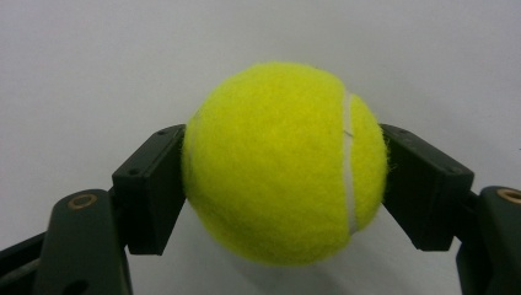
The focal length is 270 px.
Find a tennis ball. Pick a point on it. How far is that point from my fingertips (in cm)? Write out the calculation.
Where the fingertips would meet: pixel (281, 162), depth ~ 11.2 cm
Tennis ball: pixel (284, 155), depth ~ 6.6 cm
Ahead = object depth - fingertip depth = 6.6 - 11.2 = -4.6 cm
Right of the fingertips ~ -0.3 cm
Down from the fingertips ~ -0.5 cm
Distance = sqrt(ahead**2 + right**2 + down**2) = sqrt((-4.6)**2 + (-0.3)**2 + (-0.5)**2) = 4.6 cm
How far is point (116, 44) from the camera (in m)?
0.138
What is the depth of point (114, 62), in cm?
13.6
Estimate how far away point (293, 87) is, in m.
0.072
